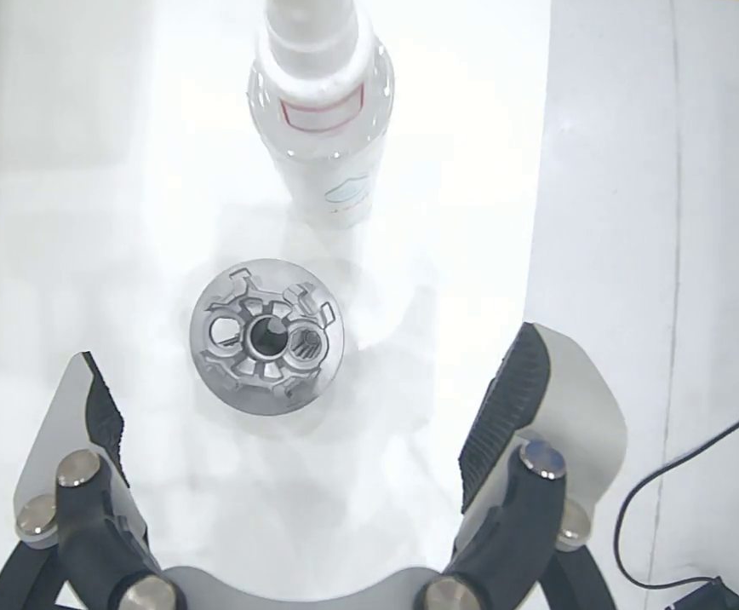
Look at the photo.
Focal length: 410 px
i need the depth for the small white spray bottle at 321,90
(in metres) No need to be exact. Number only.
0.09
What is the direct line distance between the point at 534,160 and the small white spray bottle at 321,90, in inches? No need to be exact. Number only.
6
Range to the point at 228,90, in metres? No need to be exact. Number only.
0.20
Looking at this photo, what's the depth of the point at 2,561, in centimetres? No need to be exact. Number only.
20
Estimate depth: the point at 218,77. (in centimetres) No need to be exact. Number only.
20
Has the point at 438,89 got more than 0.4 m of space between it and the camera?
no
